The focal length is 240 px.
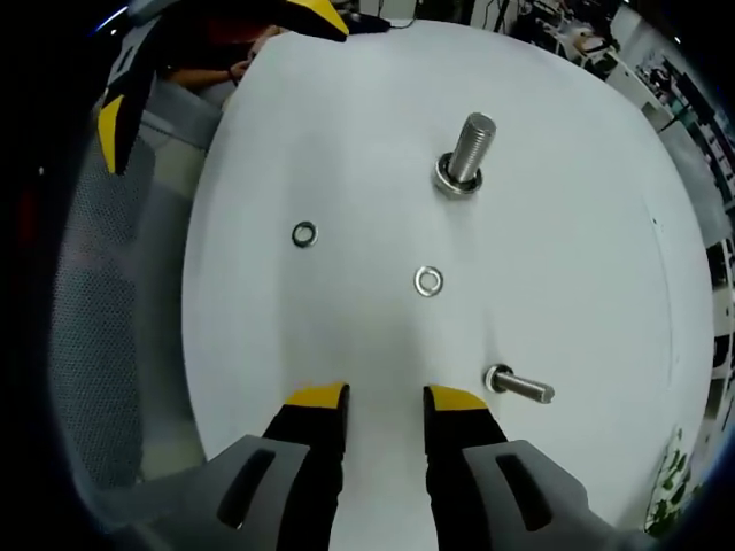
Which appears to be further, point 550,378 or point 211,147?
point 211,147

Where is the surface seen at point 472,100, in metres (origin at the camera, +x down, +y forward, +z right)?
(-0.192, 0.193, 0.102)

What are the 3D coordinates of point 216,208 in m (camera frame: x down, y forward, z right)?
(-0.062, 0.170, -0.137)

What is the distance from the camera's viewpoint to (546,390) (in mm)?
81

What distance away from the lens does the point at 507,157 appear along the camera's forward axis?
0.175 meters

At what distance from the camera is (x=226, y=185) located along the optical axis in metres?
0.175

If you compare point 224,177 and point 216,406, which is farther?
point 224,177

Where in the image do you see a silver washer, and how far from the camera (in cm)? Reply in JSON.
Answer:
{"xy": [430, 280], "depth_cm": 15.3}

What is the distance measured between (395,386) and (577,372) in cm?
14.8

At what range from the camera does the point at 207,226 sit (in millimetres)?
167

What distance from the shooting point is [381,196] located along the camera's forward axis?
16.7 cm

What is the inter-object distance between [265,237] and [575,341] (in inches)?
9.88

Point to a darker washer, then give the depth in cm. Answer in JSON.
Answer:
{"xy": [302, 234], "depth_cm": 16.2}

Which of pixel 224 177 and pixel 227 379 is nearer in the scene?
pixel 227 379

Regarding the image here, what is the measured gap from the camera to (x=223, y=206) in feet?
0.559

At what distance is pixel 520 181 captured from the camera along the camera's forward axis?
170 mm

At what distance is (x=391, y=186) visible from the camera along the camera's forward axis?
6.63 inches

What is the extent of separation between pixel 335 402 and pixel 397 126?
0.208 meters

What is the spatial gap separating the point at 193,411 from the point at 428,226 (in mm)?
236

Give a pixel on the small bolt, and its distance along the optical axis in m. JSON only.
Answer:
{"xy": [519, 387], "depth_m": 0.102}

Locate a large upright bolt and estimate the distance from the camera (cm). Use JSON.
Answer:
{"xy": [464, 155], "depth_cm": 12.8}
